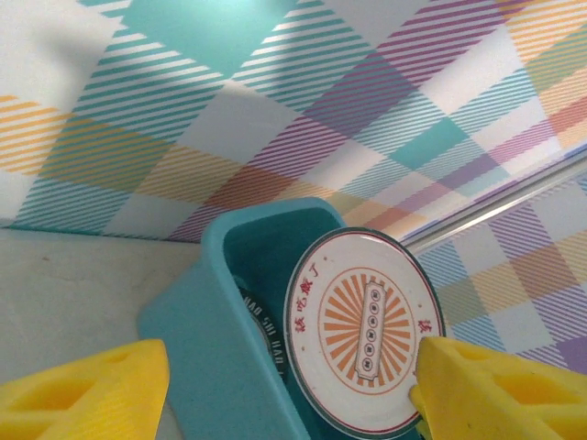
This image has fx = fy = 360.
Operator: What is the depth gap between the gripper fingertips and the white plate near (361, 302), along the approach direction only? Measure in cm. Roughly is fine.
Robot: The white plate near (361, 302) is 20 cm ahead.
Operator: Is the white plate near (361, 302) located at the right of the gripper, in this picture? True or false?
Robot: true
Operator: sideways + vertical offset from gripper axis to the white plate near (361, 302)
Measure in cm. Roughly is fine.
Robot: It's 7 cm right and 14 cm down.
